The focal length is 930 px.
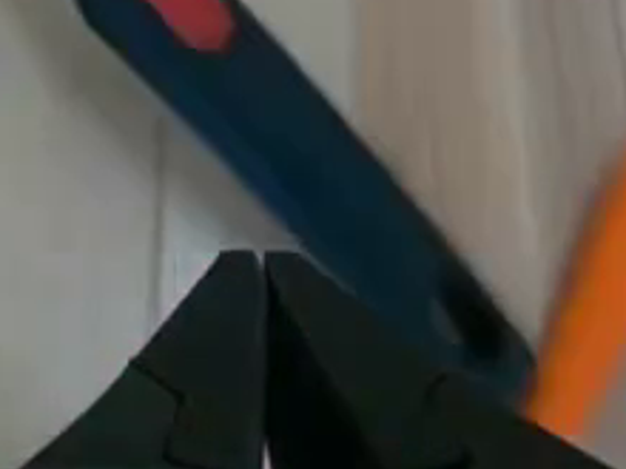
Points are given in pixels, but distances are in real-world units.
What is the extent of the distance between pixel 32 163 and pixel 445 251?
0.275 ft

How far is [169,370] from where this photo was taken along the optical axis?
0.073 m

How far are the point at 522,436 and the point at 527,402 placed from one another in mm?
141

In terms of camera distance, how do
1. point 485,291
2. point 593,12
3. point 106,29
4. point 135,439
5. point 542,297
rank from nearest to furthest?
point 135,439, point 106,29, point 485,291, point 542,297, point 593,12

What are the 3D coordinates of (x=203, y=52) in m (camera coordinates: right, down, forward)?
(-0.021, -0.034, 0.171)

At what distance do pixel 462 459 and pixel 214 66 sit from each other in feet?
0.399

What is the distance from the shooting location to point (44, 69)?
185 millimetres

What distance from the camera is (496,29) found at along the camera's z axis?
0.766 feet

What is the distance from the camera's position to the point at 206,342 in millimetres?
78

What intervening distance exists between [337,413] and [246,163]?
10.8cm

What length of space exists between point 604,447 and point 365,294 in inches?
2.63

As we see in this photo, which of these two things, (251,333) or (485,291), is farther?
(485,291)

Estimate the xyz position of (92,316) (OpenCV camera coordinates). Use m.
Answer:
(-0.043, 0.016, 0.176)

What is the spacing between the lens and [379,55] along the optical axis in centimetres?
21.8

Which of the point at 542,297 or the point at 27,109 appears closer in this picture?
the point at 27,109

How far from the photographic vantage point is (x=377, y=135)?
0.212m

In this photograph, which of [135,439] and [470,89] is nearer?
[135,439]

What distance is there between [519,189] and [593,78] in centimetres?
4.1

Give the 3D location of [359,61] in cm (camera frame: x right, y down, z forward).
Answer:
(1.0, -4.1, 21.5)

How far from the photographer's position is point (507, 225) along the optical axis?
0.218m

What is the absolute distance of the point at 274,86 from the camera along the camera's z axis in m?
0.177

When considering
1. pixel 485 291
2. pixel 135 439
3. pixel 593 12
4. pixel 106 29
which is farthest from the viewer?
pixel 593 12

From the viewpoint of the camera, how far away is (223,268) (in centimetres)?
9.8
